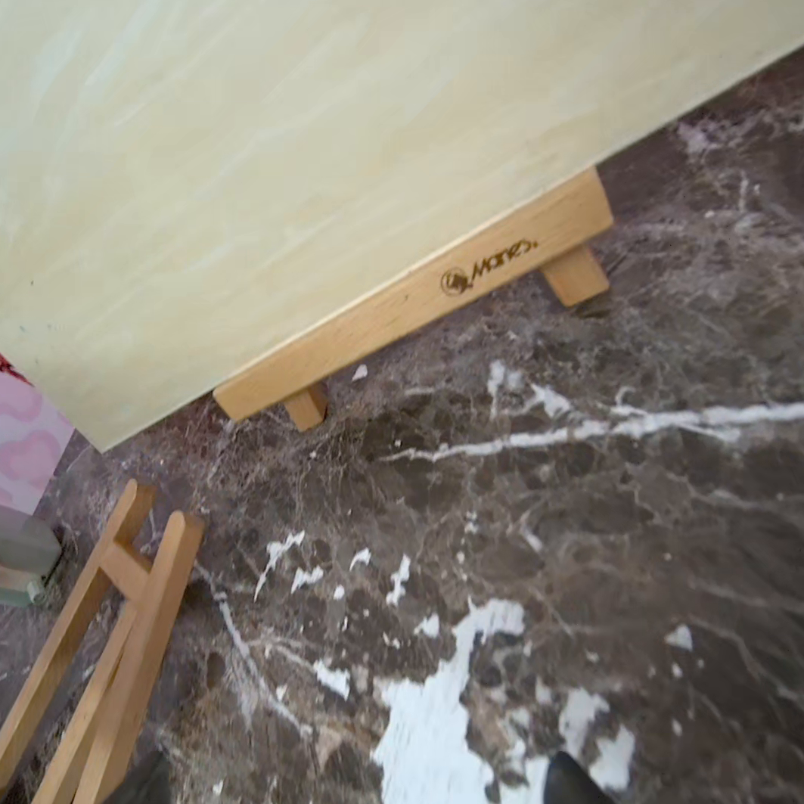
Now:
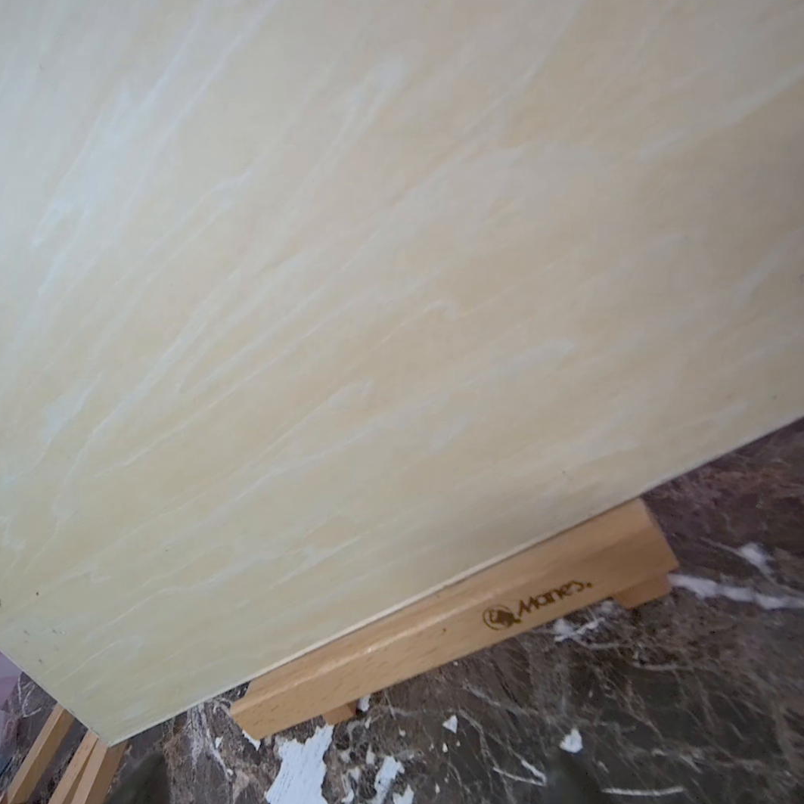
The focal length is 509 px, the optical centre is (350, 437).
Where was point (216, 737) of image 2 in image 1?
[278, 686]
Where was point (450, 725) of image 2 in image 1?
[680, 638]
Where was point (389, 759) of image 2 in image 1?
[577, 693]
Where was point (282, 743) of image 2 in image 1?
[386, 686]
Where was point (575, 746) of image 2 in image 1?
out of view
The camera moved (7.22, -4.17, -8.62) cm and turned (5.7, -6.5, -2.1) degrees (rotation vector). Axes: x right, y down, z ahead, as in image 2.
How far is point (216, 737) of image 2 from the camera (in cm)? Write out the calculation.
Match in image 1: (278, 686)
Lens distortion: small, but non-square pixels can throw off triangulation
Depth ≈ 31.9 cm
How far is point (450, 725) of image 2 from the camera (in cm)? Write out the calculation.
Match in image 1: (680, 638)
Lens distortion: small, but non-square pixels can throw off triangulation
Depth ≈ 22.4 cm
